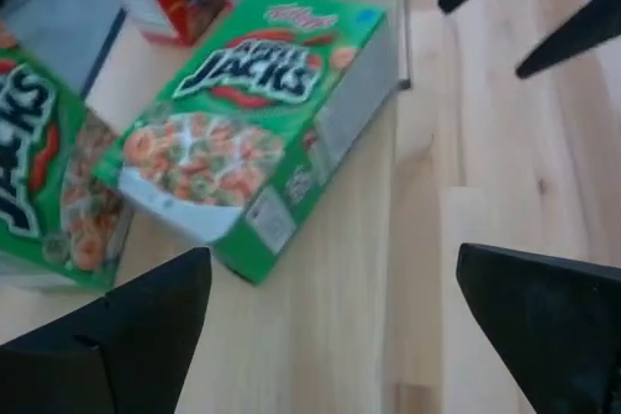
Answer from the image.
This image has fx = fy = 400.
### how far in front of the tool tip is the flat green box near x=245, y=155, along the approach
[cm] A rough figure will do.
5 centimeters

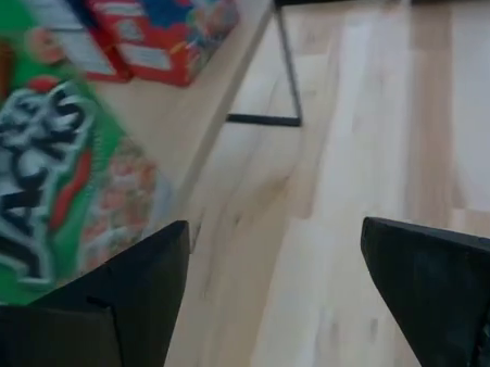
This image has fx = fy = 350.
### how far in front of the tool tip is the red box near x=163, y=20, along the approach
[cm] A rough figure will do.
11 centimeters

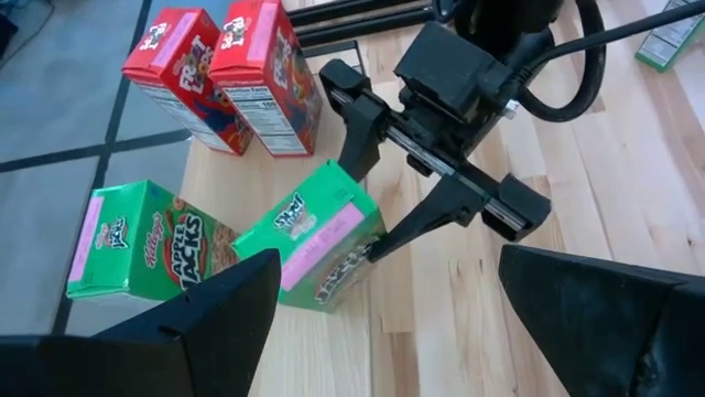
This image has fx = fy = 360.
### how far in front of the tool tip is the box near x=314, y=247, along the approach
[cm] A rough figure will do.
7 centimeters

